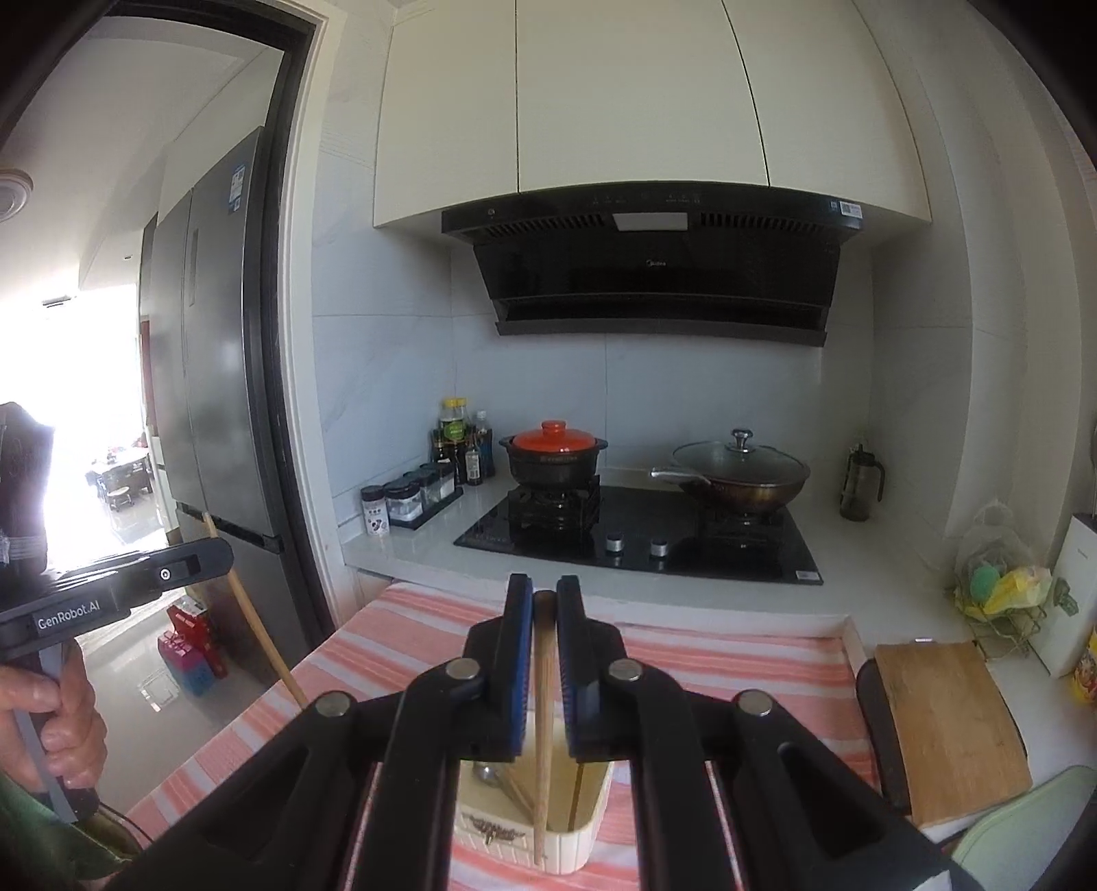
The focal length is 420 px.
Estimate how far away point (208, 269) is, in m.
0.734
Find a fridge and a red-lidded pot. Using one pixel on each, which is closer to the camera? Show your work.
Fridge: pixel (207, 308), depth ≈ 76.7 cm
Red-lidded pot: pixel (557, 459), depth ≈ 89.7 cm
Comparison: 76.7 < 89.7
Answer: fridge
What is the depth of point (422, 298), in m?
1.075
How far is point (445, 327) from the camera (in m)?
1.209
